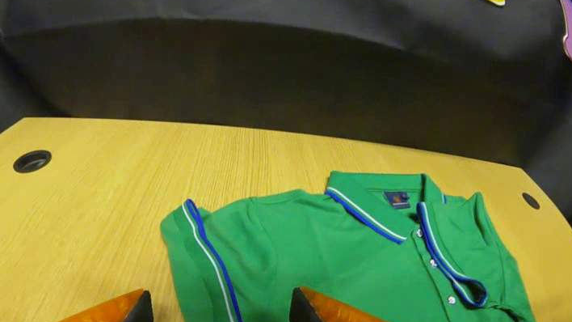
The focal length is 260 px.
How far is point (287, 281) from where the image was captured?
0.620 feet

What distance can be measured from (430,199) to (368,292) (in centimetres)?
17.8

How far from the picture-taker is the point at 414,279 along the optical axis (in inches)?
7.99

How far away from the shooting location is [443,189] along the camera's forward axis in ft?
1.187

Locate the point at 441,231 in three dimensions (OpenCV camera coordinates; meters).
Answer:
(0.184, 0.088, 0.250)

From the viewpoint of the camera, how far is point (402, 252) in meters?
0.234

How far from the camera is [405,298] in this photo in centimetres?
18.5

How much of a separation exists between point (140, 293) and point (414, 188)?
34.3cm

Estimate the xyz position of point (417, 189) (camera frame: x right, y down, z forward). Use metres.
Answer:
(0.185, 0.043, 0.327)

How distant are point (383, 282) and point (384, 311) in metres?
0.033

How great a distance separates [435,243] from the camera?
232 millimetres

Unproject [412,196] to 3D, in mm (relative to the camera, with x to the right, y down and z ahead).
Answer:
(172, 51, 315)

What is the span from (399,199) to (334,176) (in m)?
0.095

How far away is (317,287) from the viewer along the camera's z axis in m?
0.189

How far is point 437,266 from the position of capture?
21.3 cm

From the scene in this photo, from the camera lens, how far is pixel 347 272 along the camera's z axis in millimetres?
207
